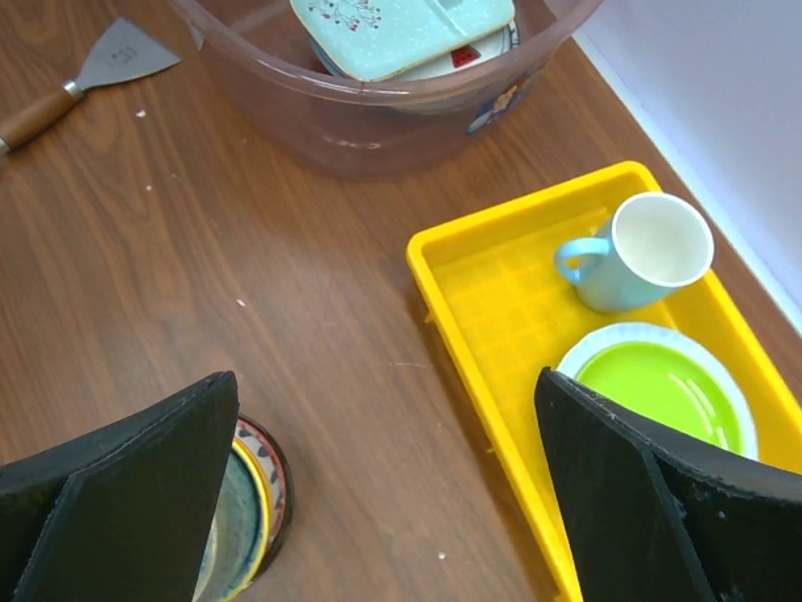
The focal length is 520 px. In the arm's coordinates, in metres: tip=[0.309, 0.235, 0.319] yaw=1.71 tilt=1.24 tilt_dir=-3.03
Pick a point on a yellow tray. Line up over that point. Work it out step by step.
Yellow tray: pixel (507, 317)
Where the gripper would land: (359, 468)
Error right in the image ≈ 0.134 m
Error up in the image ≈ 0.137 m
Image right, in the arm's axes = (cos(yaw), sin(yaw)) = (cos(1.71), sin(1.71)) = (-0.139, 0.990)
Image up, in the arm's axes = (-sin(yaw), cos(yaw)) = (-0.990, -0.139)
Move = error right × image right + error up × image up = 0.134 × (-0.139, 0.990) + 0.137 × (-0.990, -0.139) = (-0.154, 0.114) m
Target = tip + move = (0.309, 0.235) + (-0.154, 0.114) = (0.155, 0.349) m
Length of the move = √((-0.154)² + 0.114²) = 0.192 m
Lined up already (within 0.02 m)? 0.192 ≥ 0.02, so no
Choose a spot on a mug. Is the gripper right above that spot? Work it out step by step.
Mug: pixel (653, 248)
Where the gripper would land: (359, 468)
Error right in the image ≈ 0.233 m
Error up in the image ≈ 0.167 m
Image right, in the arm's axes = (cos(yaw), sin(yaw)) = (cos(1.71), sin(1.71)) = (-0.139, 0.990)
Image up, in the arm's axes = (-sin(yaw), cos(yaw)) = (-0.990, -0.139)
Move = error right × image right + error up × image up = 0.233 × (-0.139, 0.990) + 0.167 × (-0.990, -0.139) = (-0.198, 0.207) m
Target = tip + move = (0.309, 0.235) + (-0.198, 0.207) = (0.111, 0.442) m
Length of the move = √((-0.198)² + 0.207²) = 0.286 m
Lined up (within 0.02 m)? 0.286 ≥ 0.02, so no
